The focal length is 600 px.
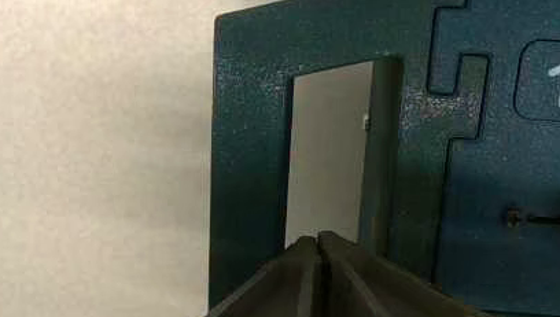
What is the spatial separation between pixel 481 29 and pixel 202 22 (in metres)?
0.099

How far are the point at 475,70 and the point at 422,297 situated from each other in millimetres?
46

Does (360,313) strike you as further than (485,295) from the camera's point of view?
No

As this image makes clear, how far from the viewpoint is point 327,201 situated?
20.3 cm

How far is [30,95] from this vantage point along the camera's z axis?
0.200m

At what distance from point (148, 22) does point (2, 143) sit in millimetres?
69

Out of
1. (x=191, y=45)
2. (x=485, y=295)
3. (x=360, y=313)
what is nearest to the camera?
(x=360, y=313)

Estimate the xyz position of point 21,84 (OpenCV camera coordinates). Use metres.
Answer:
(-0.087, -0.025, 0.199)

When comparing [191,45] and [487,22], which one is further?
[191,45]

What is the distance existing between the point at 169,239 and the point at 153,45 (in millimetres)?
68

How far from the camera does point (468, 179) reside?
120mm

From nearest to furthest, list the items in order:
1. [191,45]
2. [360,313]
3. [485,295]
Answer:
[360,313]
[485,295]
[191,45]

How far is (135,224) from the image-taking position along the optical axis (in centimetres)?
21.0

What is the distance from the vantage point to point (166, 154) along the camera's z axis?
0.202 metres

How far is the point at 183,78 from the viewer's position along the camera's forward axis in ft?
0.636

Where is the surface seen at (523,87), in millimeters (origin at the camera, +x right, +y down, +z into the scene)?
(47, -14, 115)

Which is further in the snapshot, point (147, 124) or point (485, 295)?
point (147, 124)

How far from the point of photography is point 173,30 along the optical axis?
19.0 cm

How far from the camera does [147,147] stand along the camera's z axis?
202mm

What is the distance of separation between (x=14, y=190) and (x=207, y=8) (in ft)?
0.313

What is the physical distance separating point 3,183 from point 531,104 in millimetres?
176

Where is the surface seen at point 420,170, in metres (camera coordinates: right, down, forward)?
(0.028, 0.002, 0.121)

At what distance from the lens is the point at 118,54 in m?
0.193
